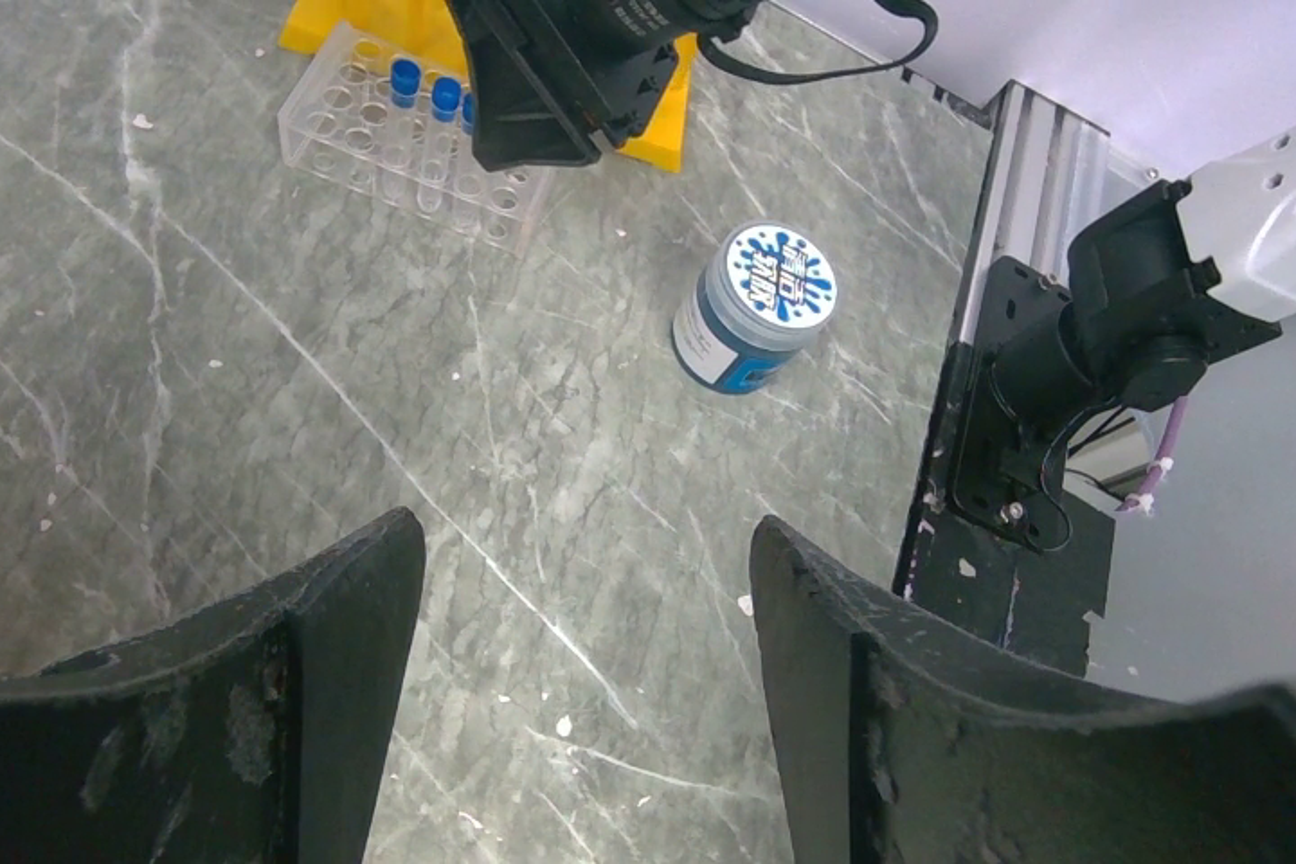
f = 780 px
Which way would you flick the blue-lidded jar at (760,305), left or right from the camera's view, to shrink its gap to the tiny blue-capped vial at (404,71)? left
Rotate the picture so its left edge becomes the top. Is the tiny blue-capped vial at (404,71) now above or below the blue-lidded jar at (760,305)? above
